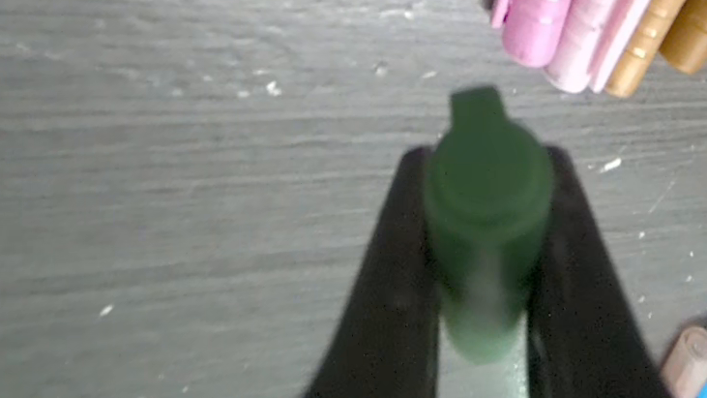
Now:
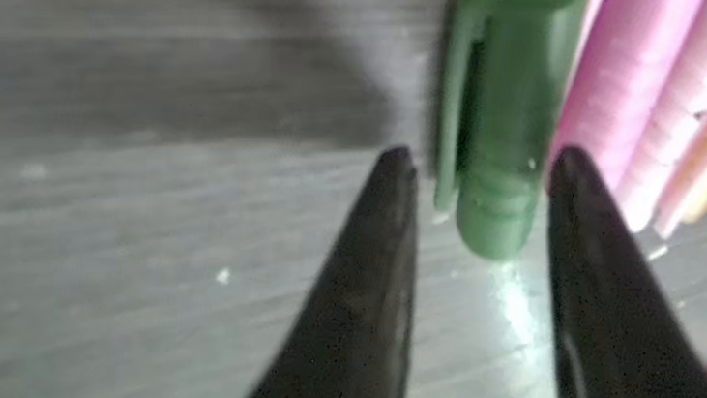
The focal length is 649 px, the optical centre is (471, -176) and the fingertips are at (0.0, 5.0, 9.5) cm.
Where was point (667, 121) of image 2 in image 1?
out of view
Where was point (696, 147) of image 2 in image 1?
[613, 15]
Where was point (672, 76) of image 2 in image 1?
out of view
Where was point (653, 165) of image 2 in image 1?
[584, 29]
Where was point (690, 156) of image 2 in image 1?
[609, 23]
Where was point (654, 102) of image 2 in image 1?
out of view
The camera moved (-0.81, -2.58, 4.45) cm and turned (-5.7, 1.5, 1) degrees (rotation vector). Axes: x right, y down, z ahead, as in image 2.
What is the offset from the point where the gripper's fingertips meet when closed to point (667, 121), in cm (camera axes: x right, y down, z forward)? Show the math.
Same point in image 1: out of view, so can't triangulate
Depth ≈ 10.7 cm
Right of the camera ≈ 3.2 cm
Down from the camera ≈ 4.6 cm
Offset = (right, down, depth) - fingertips = (3.2, 4.6, 10.7) - (0.0, 5.0, 9.5) = (3.2, -0.4, 1.2) cm
Between the fingers? maybe
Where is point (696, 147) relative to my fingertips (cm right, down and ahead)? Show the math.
Same point in image 1: (613, 15)
Lens distortion: small
With the camera's turn undone = (613, 15) rotated by (5.7, -1.5, -1) degrees = (595, -56)
Disparity in y = -56 - 147 = -203 px
Pixels from centre = -56 - (-176) = 120 px
Depth = (focal length × move down - pixels from centre × move ahead) / disparity = (649 × (-2.58) - 120 × 4.45) / (-203) = (-1674.42 - 534) / (-203) = -2208.42 / (-203) = 10.9 cm
Right of the camera ≈ 3.7 cm
Down from the camera ≈ 5.0 cm
Offset = (right, down, depth) - fingertips = (3.7, 5.0, 10.9) - (0.0, 5.0, 9.5) = (3.7, 0.0, 1.4) cm
Between the fingers? maybe
